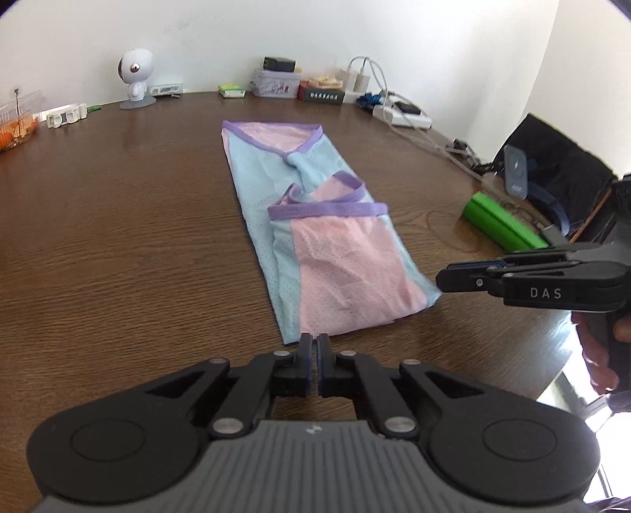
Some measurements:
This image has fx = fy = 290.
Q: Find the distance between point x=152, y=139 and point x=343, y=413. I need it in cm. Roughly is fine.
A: About 44 centimetres.
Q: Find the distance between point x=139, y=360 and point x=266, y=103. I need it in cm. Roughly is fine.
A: About 57 centimetres.
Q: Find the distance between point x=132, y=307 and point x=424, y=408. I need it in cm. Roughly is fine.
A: About 19 centimetres.
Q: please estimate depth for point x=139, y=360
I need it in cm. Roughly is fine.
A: About 16 centimetres.
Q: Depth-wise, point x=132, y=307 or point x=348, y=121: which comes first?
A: Point x=132, y=307.
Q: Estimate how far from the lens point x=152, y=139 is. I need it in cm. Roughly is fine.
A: About 37 centimetres.
